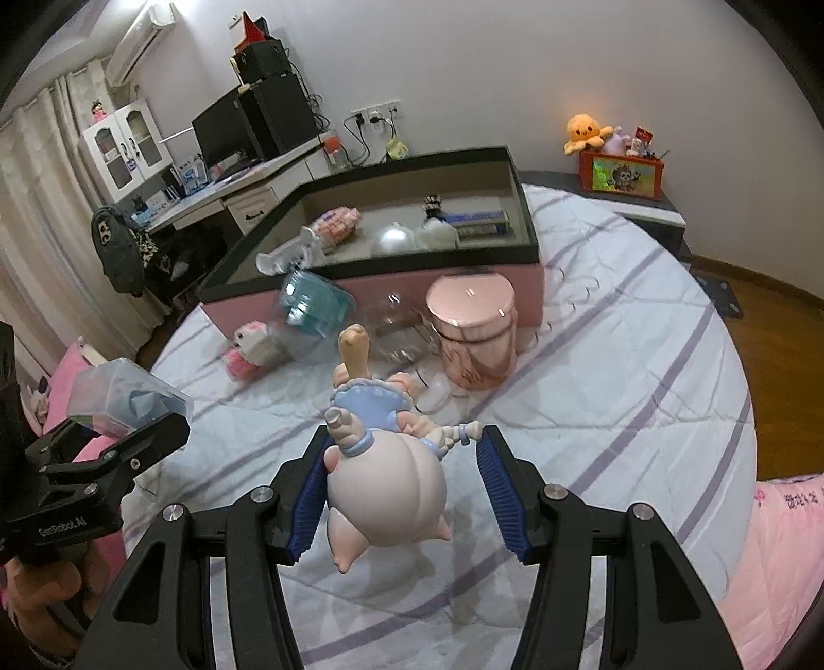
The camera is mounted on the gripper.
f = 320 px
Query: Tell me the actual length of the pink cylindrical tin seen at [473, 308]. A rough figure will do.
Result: 6 cm
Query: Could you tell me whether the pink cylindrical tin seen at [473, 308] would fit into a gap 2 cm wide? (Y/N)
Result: N
